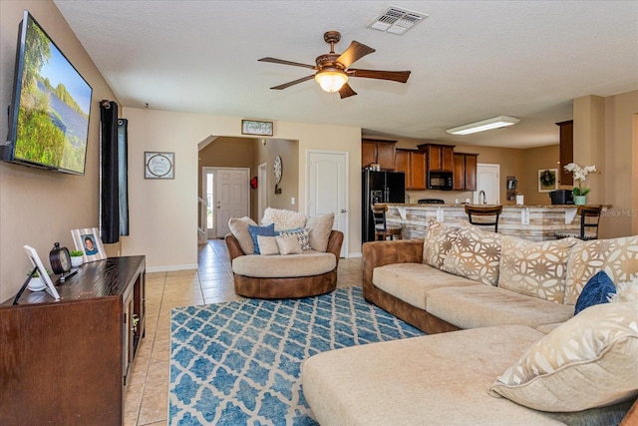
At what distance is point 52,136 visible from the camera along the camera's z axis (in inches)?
82.4

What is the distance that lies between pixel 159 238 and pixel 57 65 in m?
3.61

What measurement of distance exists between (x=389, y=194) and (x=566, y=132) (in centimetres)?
296

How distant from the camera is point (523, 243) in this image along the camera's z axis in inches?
101

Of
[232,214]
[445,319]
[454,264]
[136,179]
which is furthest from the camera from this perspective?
[232,214]

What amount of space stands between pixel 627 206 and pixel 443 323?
12.2 ft

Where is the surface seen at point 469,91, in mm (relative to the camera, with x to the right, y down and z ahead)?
(1869, -1515, 4355)

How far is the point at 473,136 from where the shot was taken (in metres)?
7.38

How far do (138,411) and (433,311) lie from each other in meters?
1.91

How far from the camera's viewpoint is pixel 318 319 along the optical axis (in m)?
3.09

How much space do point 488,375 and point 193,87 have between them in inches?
163

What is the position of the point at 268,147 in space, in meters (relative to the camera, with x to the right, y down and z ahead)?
(-1.19, -1.56, 8.27)

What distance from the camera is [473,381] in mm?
1211

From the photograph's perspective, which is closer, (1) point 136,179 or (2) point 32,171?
(2) point 32,171

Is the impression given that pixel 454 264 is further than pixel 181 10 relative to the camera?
Yes

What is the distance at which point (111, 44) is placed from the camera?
10.0 feet

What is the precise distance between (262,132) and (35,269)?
4.38m

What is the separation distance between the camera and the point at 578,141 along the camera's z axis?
463 cm

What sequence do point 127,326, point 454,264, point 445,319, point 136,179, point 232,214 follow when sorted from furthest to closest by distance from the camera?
point 232,214 → point 136,179 → point 454,264 → point 445,319 → point 127,326

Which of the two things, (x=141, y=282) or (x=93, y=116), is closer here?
(x=141, y=282)

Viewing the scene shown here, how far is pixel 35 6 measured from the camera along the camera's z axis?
212 cm

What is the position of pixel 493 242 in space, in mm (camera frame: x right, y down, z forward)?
(1409, 241, 2816)

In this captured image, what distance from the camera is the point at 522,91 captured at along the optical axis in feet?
14.3
